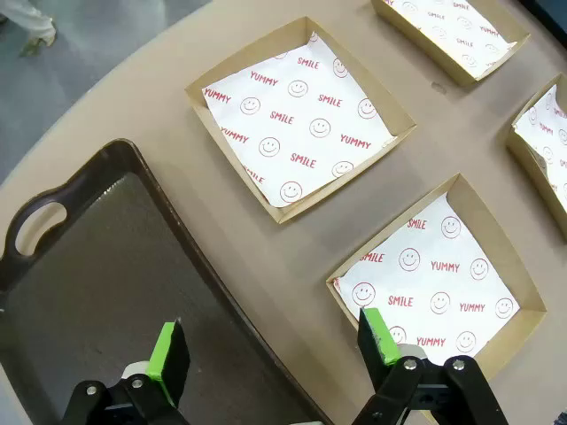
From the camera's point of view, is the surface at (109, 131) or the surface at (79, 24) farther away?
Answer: The surface at (79, 24), I'd say.
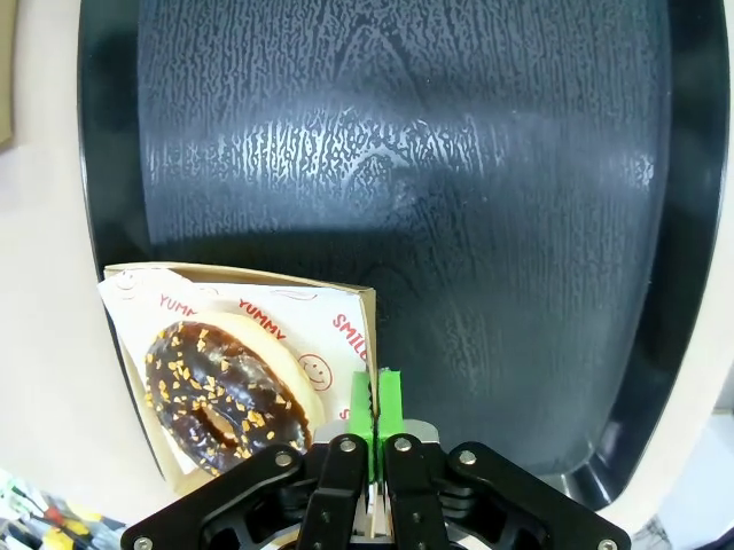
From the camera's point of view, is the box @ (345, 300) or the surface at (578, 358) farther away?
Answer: The surface at (578, 358), I'd say.
